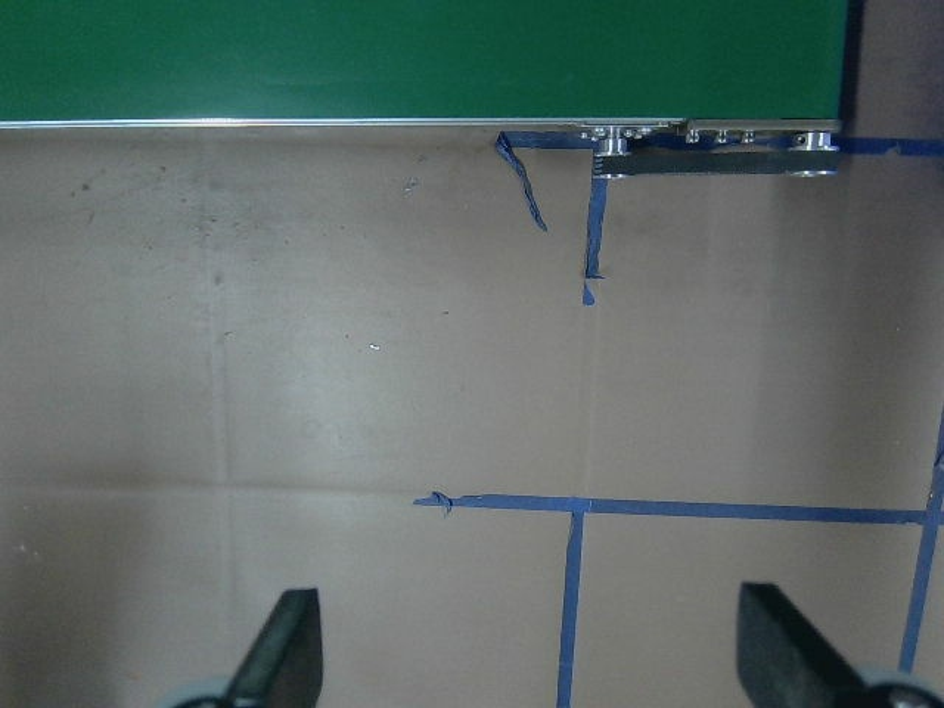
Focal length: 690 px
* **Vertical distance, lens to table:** 44.7 centimeters
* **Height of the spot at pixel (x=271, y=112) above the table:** 7.2 centimeters
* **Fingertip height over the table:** 30.0 centimeters
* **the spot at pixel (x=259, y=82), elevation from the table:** 7.1 centimeters
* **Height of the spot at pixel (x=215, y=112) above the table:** 7.2 centimeters
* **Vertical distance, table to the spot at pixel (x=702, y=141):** 5.7 centimeters
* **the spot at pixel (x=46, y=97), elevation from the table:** 7.1 centimeters
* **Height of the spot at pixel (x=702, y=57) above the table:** 7.1 centimeters
